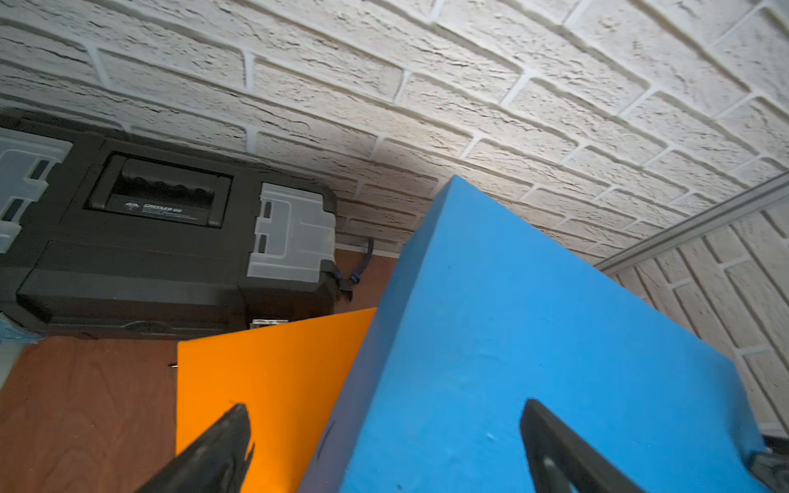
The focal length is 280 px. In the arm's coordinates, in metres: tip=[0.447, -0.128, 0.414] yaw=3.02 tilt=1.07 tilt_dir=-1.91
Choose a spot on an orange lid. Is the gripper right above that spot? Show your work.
Orange lid: pixel (265, 375)
Going straight down, the gripper lands at: (315, 425)
Error right in the image: about -0.044 m
Error up in the image: about 0.033 m
Image right, in the arm's axes = (cos(yaw), sin(yaw)) = (cos(3.02), sin(3.02)) = (-0.993, 0.121)
Image up, in the arm's axes = (-sin(yaw), cos(yaw)) = (-0.121, -0.993)
Move = error right * image right + error up * image up = -0.044 * (-0.993, 0.121) + 0.033 * (-0.121, -0.993) = (0.040, -0.038) m
Goal = tip + move = (0.447, -0.128) + (0.040, -0.038) = (0.487, -0.166) m
Length of the move = sqrt(0.040^2 + (-0.038)^2) = 0.055 m
Lined up (within 0.02 m)? 0.055 >= 0.02, so no
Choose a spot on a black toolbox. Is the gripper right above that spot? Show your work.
Black toolbox: pixel (150, 255)
Going straight down, the gripper lands at: (315, 425)
Error right in the image: about -0.182 m
Error up in the image: about 0.146 m
Image right, in the arm's axes = (cos(yaw), sin(yaw)) = (cos(3.02), sin(3.02)) = (-0.993, 0.121)
Image up, in the arm's axes = (-sin(yaw), cos(yaw)) = (-0.121, -0.993)
Move = error right * image right + error up * image up = -0.182 * (-0.993, 0.121) + 0.146 * (-0.121, -0.993) = (0.163, -0.167) m
Goal = tip + move = (0.447, -0.128) + (0.163, -0.167) = (0.610, -0.295) m
Length of the move = sqrt(0.163^2 + (-0.167)^2) = 0.233 m
Lined up (within 0.02 m)? 0.233 >= 0.02, so no
